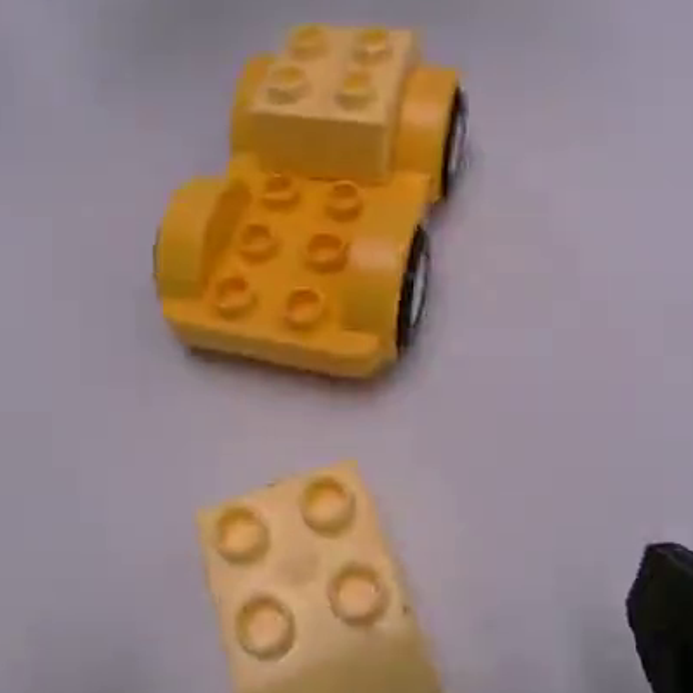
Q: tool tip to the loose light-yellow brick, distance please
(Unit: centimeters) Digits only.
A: 2.1
